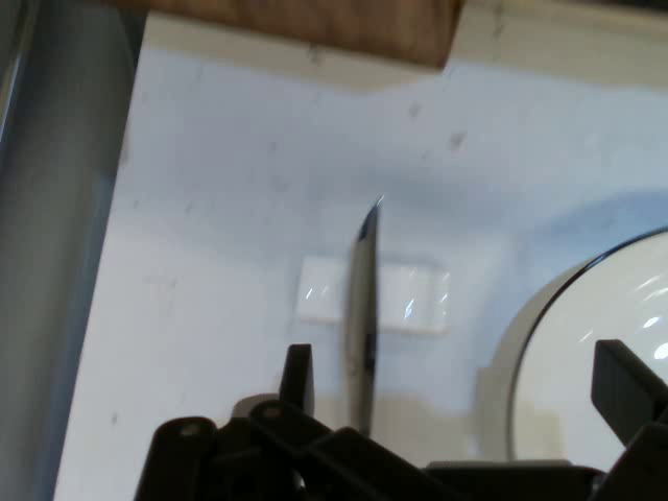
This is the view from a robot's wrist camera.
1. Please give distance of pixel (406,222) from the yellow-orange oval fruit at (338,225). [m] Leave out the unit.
Not in the image
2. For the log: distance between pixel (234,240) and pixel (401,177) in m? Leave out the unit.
0.095
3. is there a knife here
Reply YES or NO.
YES
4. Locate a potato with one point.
Not visible
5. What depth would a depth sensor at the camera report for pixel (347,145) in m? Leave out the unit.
0.337
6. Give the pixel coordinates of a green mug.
Not visible
